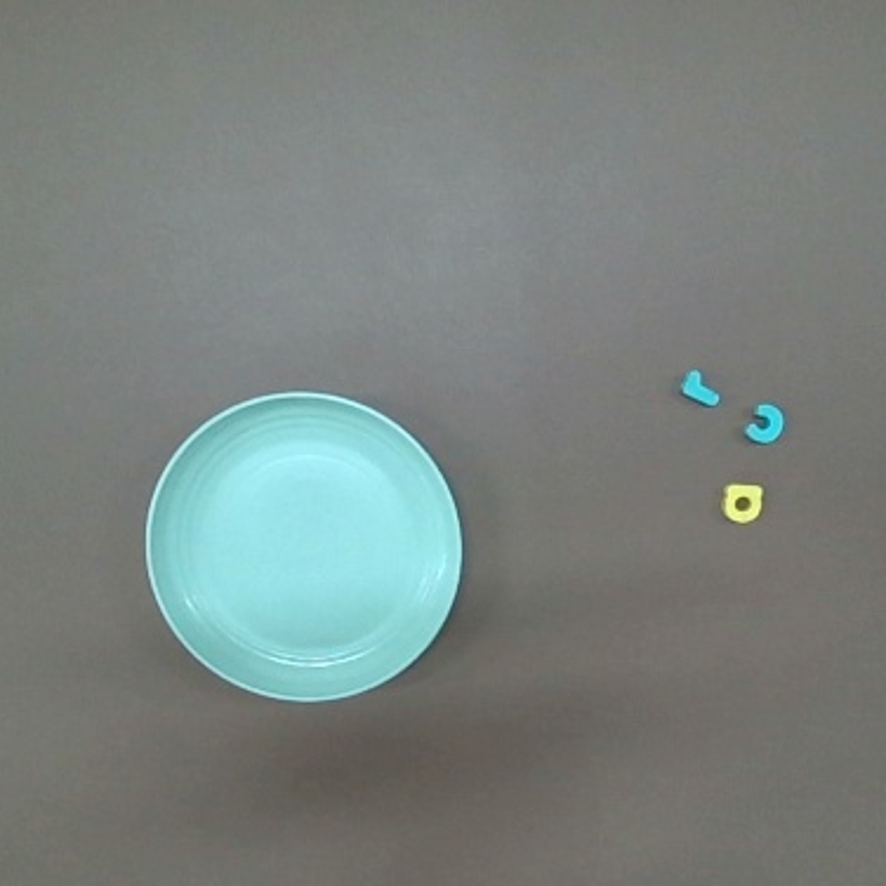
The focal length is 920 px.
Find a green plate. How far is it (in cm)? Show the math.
Position in the image: (302, 517)
Endpoints: (147, 546), (460, 546)
Size in pixels = 460 − 147 = 313 px
True size ≈ 19.8 cm
Depth = focal length × true size / size in pixels = 920 × 19.8 / 313 = 58.2 cm
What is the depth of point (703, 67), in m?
0.559
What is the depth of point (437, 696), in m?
0.627
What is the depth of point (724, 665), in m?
0.635
